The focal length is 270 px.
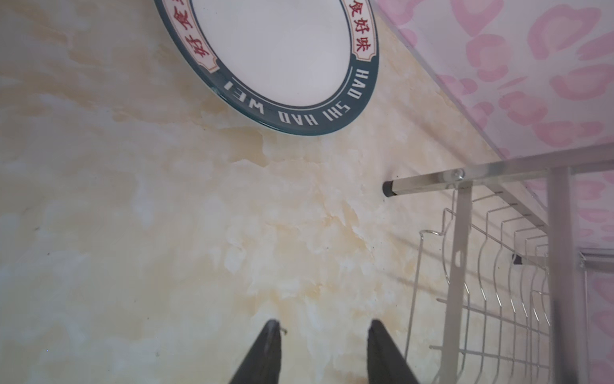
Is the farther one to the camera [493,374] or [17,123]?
[493,374]

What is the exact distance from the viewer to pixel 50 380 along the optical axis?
14.5 cm

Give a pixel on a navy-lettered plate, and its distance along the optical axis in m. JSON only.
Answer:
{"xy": [277, 35], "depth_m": 0.227}

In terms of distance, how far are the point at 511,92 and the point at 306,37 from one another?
0.33 m

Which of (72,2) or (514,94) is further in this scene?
(514,94)

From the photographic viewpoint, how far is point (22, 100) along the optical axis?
0.15 meters

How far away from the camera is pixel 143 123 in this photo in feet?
0.58

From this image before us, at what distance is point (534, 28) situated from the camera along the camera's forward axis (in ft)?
0.96

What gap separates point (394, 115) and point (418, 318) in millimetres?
215

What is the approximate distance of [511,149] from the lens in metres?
0.46

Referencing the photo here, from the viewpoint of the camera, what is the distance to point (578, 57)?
11.75 inches

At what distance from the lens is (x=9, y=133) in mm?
146

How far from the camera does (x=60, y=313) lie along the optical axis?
0.15m

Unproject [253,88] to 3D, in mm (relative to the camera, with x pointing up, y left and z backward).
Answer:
(75, 41, -207)

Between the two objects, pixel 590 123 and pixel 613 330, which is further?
pixel 613 330

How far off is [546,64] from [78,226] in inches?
19.44

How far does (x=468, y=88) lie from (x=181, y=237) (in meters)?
0.43

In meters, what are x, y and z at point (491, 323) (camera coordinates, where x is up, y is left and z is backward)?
(-0.173, -0.261, -0.366)
